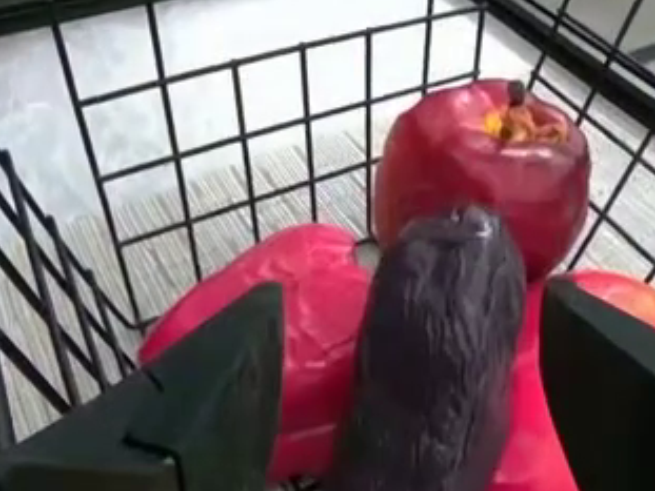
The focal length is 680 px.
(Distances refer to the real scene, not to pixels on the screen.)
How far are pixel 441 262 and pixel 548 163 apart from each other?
0.07m

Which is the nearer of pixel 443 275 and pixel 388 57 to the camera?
pixel 443 275

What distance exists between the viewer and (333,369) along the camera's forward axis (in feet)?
0.60

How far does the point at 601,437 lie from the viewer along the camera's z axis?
8.4 cm

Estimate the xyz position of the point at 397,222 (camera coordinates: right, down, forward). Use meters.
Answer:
(0.024, -0.008, 0.233)

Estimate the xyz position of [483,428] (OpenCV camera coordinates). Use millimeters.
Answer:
(35, 40, 151)

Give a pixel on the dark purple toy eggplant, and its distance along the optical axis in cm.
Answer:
[428, 352], 15.1 cm

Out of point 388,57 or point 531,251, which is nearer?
point 531,251

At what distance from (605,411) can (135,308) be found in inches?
8.37

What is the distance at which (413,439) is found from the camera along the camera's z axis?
5.81 inches

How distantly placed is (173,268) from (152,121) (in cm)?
10.5

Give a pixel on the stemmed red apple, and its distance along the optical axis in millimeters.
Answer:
(483,163), 208 millimeters

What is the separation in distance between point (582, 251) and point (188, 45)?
257 mm

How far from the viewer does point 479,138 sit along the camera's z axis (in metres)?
0.21

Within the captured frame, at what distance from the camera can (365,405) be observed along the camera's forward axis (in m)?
0.15

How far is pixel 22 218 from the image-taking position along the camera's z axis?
166 mm

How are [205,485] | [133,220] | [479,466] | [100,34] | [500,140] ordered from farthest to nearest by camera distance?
[100,34], [133,220], [500,140], [479,466], [205,485]

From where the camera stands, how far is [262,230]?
0.989 feet

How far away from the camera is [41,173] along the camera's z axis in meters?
0.33
